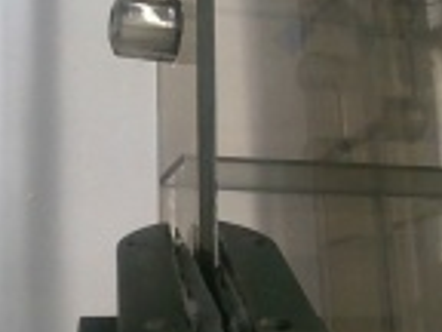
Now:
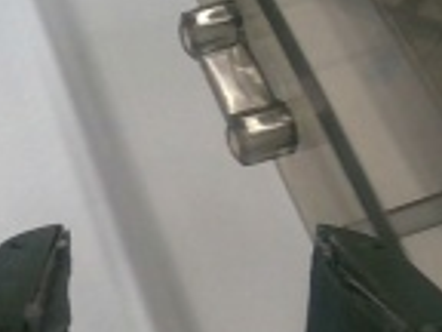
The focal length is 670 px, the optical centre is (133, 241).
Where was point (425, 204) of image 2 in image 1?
[251, 165]
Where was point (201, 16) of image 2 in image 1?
moved
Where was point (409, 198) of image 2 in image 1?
[235, 157]
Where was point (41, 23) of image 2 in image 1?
out of view
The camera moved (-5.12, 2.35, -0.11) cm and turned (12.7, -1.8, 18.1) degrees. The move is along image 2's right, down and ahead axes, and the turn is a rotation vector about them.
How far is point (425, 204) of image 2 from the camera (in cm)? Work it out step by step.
In image 1: (251, 165)
Lens distortion: small
Without the rotation = (251, 165) rotated by (-12.7, 1.8, -18.1) degrees = (266, 275)
Shift in x = 266 - 425 = -159 px
Pixels from centre = 266 - 133 = 133 px
Depth = (focal length * move right - pixels from centre * move ahead) / shift = (670 * (-5.12) - 133 * (-0.11)) / (-159) = (-3430.4 - (-14.63)) / (-159) = -3415.77 / (-159) = 21.5 cm
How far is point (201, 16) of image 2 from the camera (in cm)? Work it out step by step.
In image 1: it moved, so can't triangulate
Estimated depth: about 13.0 cm
